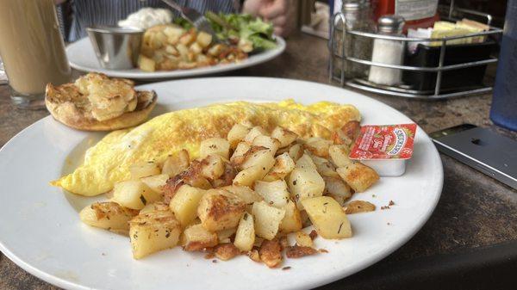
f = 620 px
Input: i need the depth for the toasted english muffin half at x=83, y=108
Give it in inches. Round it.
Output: 22 in
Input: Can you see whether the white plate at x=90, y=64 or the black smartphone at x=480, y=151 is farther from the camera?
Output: the white plate
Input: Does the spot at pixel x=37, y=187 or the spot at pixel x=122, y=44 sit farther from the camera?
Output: the spot at pixel x=122, y=44
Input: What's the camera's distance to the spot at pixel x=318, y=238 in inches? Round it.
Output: 16 in
